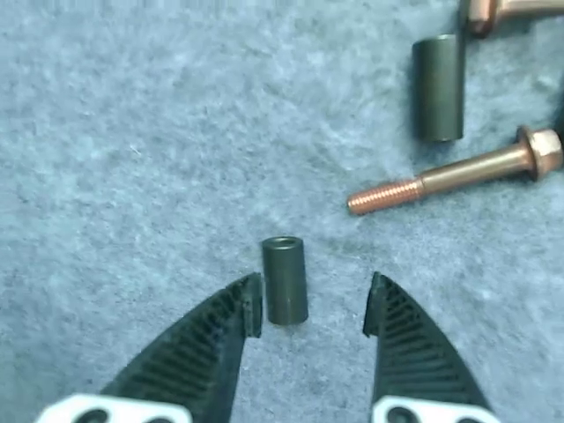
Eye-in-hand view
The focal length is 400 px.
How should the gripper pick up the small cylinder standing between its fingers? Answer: Grip it gently by its sides
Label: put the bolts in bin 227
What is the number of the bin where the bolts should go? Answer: 227
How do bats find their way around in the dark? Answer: Many bats make high-pitched calls and listen for the echoes.
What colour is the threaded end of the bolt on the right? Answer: Copper
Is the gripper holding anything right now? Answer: No, nothing yet
What's the range from the camera to the spot at column 324, row 273? No need to be exact. Answer: Roughly 173mm
What's the distance from my viewpoint to the spot at column 313, row 372? No need to be exact. Answer: Roughly 183mm
